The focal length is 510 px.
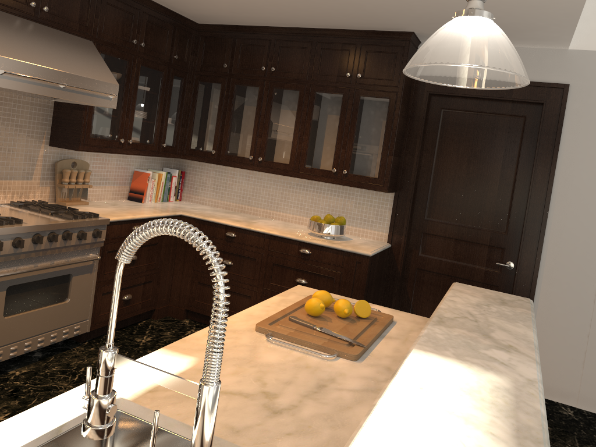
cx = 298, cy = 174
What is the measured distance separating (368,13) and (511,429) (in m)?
3.10

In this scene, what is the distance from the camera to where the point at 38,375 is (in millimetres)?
3106

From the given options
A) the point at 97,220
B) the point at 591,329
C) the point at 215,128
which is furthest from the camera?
the point at 215,128

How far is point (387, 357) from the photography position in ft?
5.73

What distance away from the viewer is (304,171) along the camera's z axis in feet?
14.1

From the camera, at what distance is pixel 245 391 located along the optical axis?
136 cm

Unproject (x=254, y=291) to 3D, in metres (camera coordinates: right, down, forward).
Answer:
(-0.35, 0.93, 4.12)

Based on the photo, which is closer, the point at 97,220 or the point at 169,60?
the point at 97,220

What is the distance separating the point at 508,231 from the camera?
13.2 ft

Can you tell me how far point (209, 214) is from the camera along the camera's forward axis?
4473mm

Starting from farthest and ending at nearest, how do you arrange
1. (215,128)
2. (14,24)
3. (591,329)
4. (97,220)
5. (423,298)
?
1. (215,128)
2. (423,298)
3. (591,329)
4. (97,220)
5. (14,24)

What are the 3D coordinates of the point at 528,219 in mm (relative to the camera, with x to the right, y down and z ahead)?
(1744, 338, 3883)

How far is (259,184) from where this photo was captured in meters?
4.79

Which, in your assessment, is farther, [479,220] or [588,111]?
[479,220]

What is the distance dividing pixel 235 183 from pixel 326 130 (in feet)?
3.79

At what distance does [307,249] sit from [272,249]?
0.30 meters

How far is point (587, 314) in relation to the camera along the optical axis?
3728 millimetres

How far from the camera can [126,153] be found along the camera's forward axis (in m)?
4.14

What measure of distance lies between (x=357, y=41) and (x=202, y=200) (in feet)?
7.02

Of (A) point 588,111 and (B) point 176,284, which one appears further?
(B) point 176,284

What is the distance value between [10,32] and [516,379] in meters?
3.05

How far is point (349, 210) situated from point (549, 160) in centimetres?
161

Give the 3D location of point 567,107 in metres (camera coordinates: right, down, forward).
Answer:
(1.99, -0.50, 3.80)
